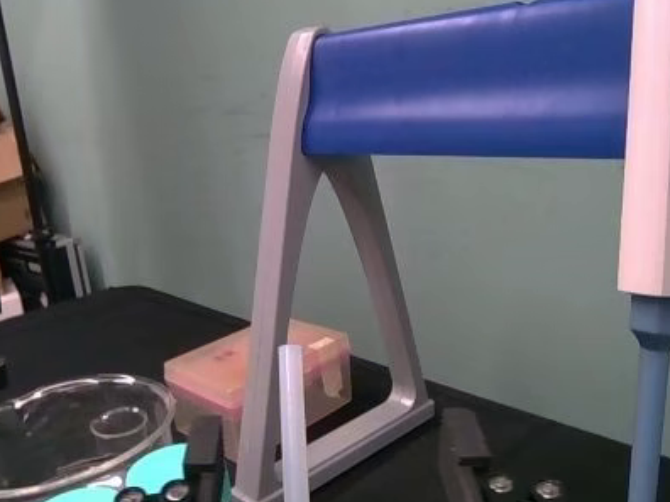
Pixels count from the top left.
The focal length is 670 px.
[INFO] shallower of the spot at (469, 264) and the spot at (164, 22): The spot at (469, 264)
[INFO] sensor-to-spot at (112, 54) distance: 136.0 cm
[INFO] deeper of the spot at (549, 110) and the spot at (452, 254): The spot at (452, 254)
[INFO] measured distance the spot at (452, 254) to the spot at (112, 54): 90.9 cm
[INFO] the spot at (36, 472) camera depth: 30.0 cm
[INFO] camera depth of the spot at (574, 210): 70.4 cm
